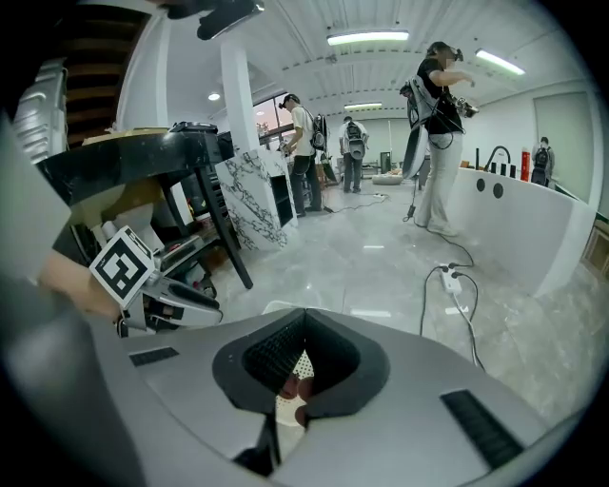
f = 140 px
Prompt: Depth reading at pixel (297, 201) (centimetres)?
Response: 195 cm

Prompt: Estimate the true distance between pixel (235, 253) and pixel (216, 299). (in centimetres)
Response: 36 cm

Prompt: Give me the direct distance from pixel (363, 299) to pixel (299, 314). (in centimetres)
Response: 66 cm

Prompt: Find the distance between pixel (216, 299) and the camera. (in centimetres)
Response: 78 cm

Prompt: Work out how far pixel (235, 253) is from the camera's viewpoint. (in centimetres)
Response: 71 cm

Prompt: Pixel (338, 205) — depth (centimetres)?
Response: 220 cm

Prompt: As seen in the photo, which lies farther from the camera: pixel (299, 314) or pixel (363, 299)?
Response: pixel (363, 299)

